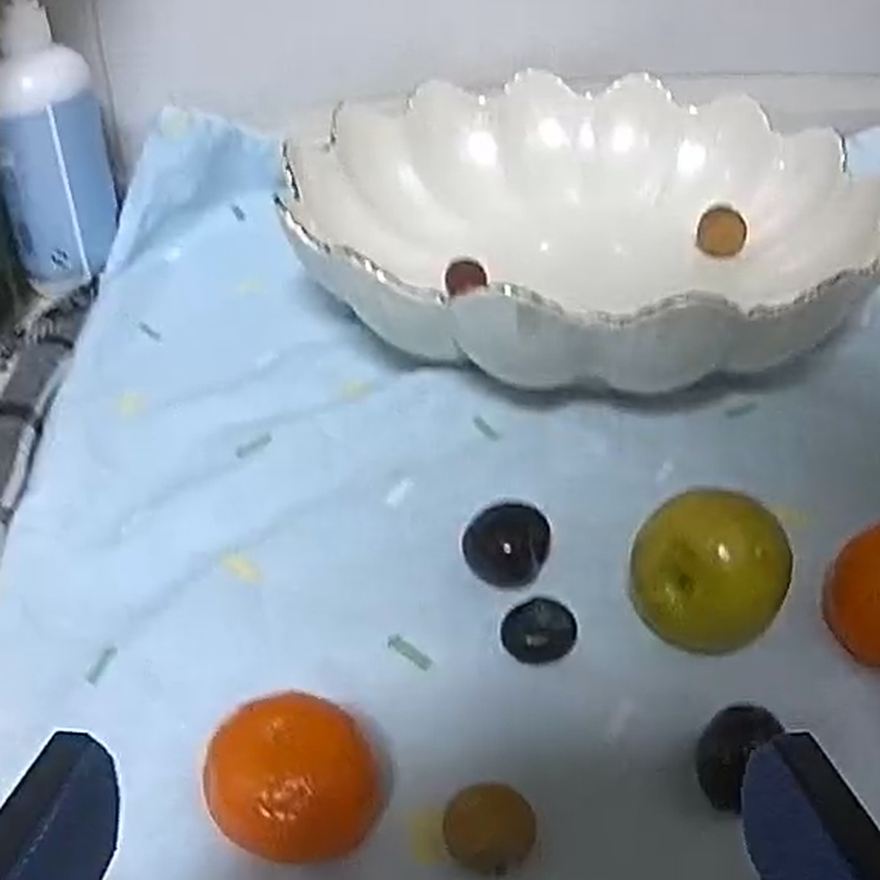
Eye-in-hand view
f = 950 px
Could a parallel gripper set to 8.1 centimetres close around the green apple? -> yes
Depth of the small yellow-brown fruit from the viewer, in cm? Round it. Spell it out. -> twenty-two centimetres
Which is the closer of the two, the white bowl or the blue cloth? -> the blue cloth
